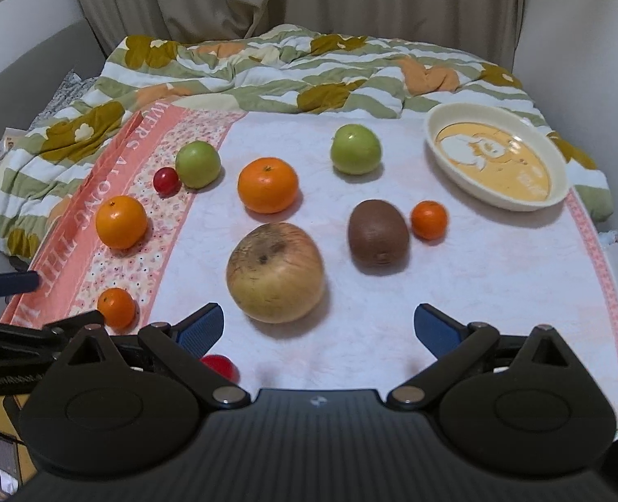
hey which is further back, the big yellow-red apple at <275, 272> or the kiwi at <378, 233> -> kiwi
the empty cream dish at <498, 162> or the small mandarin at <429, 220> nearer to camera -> small mandarin
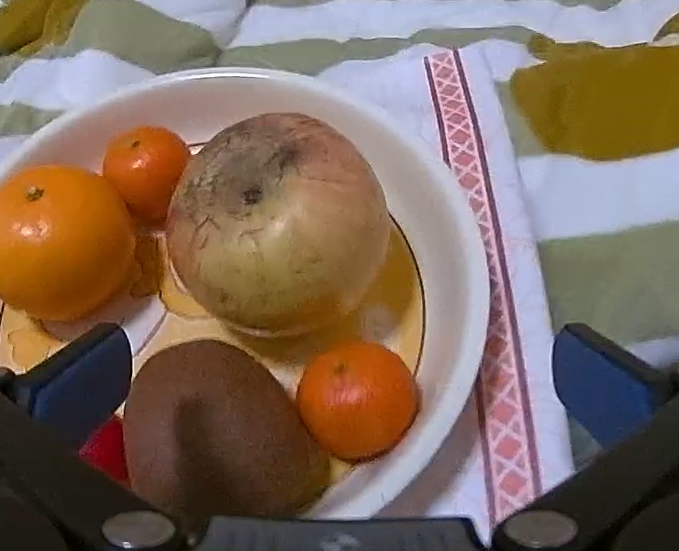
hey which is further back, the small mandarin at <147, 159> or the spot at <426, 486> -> small mandarin at <147, 159>
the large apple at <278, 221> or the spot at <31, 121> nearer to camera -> large apple at <278, 221>
